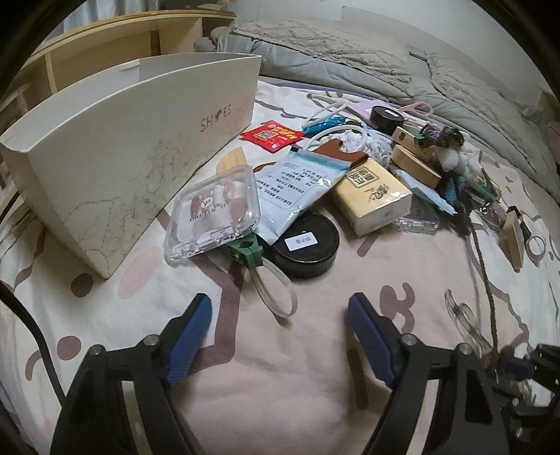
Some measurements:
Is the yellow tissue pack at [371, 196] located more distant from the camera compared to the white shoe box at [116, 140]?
Yes
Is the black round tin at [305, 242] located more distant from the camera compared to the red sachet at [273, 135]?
No
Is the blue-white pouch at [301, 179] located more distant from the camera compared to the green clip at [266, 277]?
Yes
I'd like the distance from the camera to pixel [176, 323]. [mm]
84 mm
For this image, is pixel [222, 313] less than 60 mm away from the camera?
No
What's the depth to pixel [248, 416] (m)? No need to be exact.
0.08 m
